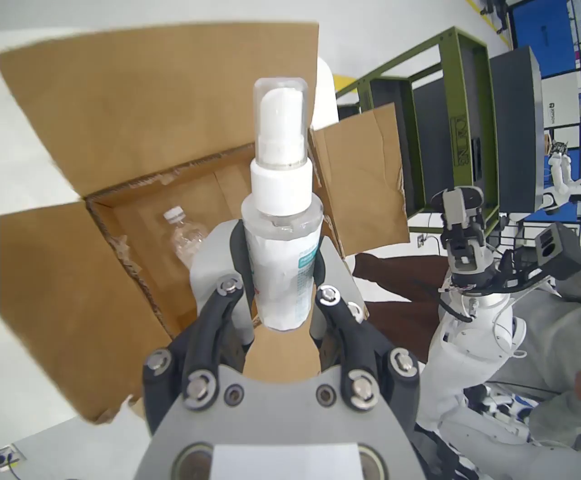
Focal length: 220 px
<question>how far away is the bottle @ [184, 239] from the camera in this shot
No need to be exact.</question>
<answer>38 cm</answer>
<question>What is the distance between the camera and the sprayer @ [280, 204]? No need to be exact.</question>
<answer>9 cm</answer>
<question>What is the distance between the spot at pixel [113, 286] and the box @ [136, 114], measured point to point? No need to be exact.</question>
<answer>16 cm</answer>
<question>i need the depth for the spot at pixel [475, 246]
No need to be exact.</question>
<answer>28 cm</answer>
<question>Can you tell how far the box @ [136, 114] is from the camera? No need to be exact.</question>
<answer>19 cm</answer>
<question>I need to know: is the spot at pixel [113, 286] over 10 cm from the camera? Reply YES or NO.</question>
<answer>YES</answer>
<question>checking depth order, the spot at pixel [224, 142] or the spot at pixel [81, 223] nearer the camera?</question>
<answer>The spot at pixel [81, 223]</answer>
